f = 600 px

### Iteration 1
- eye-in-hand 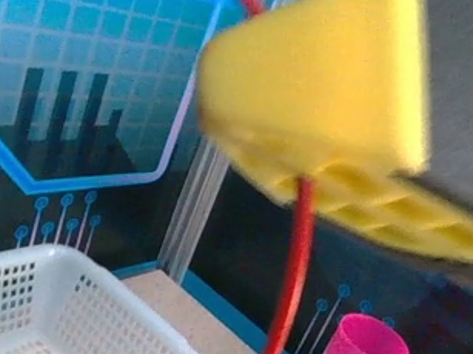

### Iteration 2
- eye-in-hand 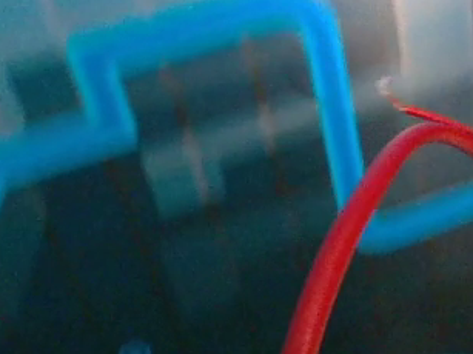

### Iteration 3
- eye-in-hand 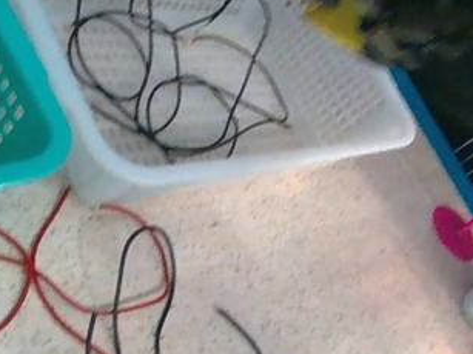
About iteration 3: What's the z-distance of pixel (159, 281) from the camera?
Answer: Approx. 0.454 m.

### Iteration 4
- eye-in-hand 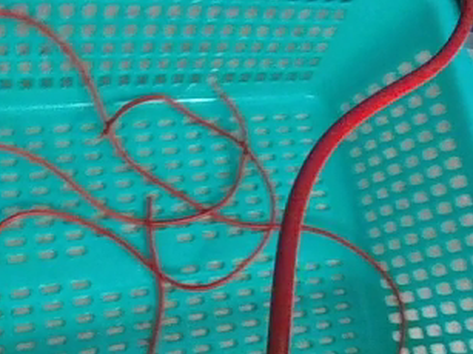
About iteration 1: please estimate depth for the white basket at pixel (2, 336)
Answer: Approx. 0.664 m.
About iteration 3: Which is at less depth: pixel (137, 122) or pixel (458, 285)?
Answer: Pixel (137, 122).
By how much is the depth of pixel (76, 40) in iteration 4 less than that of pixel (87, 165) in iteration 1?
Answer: 0.442 m.
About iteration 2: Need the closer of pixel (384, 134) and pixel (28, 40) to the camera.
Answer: Pixel (28, 40).
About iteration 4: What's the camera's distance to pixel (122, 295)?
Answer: Approx. 0.327 m.
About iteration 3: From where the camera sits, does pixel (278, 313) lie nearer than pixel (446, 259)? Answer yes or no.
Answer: Yes.
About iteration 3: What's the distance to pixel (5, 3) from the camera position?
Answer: Approx. 0.375 m.
